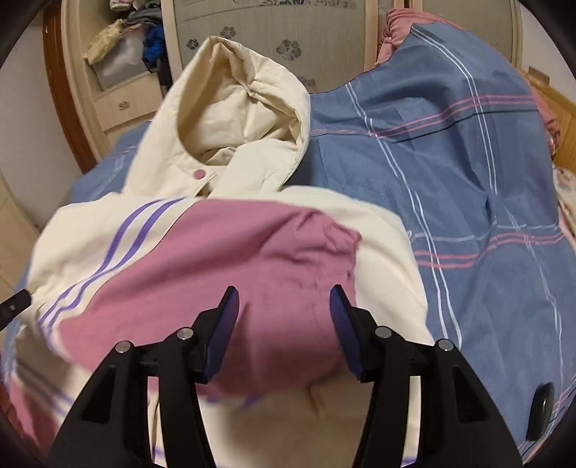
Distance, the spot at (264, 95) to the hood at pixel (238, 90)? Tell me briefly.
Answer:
About 5.1 centimetres apart.
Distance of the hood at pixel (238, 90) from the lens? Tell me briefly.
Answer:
Somewhere near 29.6 centimetres.
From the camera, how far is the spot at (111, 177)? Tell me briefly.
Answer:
Roughly 38.4 centimetres.
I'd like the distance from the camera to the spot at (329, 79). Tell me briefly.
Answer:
Maybe 72.4 centimetres.
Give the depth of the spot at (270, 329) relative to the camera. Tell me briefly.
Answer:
Close to 11.5 centimetres.
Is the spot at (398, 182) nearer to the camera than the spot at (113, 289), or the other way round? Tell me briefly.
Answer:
It's the spot at (113, 289).
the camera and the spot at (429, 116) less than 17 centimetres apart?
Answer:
No.
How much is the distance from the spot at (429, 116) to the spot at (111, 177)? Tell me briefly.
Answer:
I'd say 72.9 centimetres.
